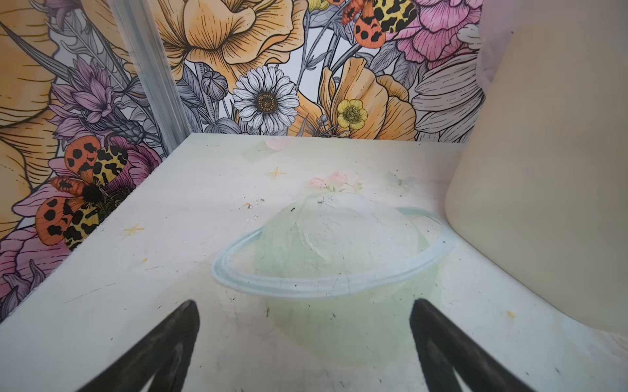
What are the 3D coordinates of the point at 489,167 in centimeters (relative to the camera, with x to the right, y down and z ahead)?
(17.3, -1.9, 20.8)

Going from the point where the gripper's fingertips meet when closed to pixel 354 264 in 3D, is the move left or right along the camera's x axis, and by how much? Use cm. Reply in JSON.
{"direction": "right", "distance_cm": 5.2}

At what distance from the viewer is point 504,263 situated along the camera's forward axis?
8.73 inches

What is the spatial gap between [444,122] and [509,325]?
34.3 cm

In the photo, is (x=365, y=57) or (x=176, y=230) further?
(x=365, y=57)

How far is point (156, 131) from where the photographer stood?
428 mm

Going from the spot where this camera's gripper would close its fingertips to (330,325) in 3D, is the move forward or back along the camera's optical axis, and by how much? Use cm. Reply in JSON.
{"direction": "forward", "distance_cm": 9.6}

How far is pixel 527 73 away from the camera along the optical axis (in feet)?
0.541

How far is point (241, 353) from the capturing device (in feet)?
0.576

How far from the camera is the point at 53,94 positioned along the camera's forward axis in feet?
0.849

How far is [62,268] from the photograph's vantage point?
9.07 inches

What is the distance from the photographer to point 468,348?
6.8 cm

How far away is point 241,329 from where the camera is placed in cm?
18.8

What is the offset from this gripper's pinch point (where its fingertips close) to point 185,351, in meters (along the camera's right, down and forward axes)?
(-0.047, 0.009, -0.007)

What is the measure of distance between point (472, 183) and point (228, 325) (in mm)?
267

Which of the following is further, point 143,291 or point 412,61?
point 412,61

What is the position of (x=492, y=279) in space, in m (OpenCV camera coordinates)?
(0.186, 0.085, 0.221)

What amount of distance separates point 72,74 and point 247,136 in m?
0.246

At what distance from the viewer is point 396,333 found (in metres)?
0.185

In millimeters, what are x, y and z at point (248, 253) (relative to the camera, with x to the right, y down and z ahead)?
(-65, 66, 245)

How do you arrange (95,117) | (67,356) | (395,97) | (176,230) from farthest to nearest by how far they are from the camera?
(395,97), (95,117), (176,230), (67,356)

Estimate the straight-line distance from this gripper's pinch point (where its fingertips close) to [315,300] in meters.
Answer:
0.122

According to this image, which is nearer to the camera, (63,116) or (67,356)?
(67,356)

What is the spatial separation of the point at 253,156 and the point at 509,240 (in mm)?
356

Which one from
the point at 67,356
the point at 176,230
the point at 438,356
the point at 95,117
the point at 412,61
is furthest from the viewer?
the point at 412,61

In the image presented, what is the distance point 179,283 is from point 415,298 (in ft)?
0.749

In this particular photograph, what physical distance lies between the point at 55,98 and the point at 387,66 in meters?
0.462
